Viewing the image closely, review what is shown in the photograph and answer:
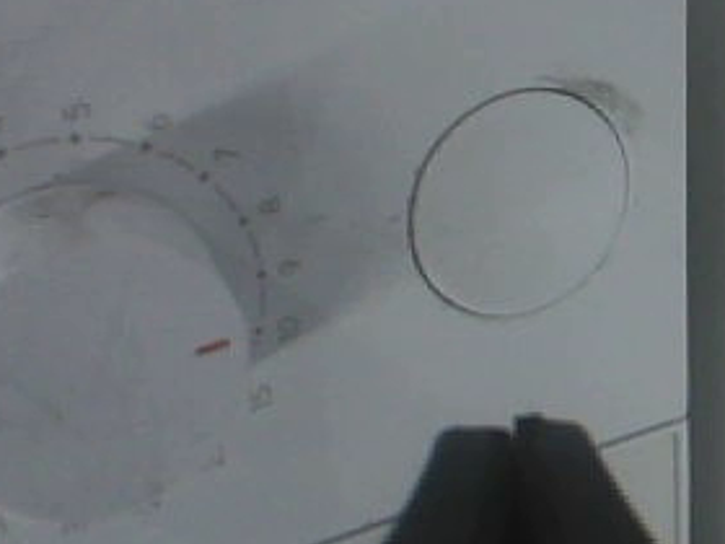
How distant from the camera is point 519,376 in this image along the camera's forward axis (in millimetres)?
202

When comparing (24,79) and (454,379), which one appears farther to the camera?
(454,379)

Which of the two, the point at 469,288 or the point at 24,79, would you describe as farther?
the point at 469,288

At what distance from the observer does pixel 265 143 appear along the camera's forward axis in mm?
173

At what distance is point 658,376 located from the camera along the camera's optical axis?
8.36 inches

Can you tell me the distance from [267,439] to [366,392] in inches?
0.61

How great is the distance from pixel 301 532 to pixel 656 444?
0.205 feet

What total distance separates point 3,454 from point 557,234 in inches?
3.28

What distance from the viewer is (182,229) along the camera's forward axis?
164 mm

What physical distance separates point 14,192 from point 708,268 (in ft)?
0.409

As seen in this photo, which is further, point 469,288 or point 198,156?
point 469,288

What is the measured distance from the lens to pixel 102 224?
0.158m

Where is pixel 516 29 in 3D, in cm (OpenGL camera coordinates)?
(2.2, 3.4, -17.9)

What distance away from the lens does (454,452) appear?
0.110 meters

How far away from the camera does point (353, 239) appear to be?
18.3cm

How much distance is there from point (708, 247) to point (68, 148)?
0.387 feet

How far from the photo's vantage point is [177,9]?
0.163m

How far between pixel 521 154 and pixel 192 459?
63 mm

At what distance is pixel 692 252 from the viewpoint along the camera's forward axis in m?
0.234

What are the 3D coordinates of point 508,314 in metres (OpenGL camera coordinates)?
(0.022, -0.007, -0.196)

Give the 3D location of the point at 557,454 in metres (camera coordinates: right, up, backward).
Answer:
(0.016, -0.015, -0.108)
